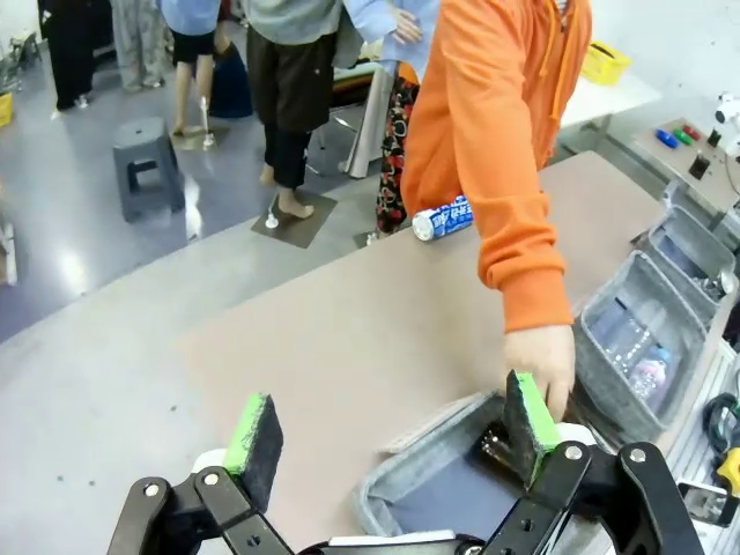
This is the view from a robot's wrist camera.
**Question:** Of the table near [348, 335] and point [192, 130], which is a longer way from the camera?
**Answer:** point [192, 130]

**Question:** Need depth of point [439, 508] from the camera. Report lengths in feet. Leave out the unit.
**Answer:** 1.5

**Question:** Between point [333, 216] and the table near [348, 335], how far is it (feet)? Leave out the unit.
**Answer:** 5.0

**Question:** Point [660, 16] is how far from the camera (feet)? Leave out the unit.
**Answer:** 7.4

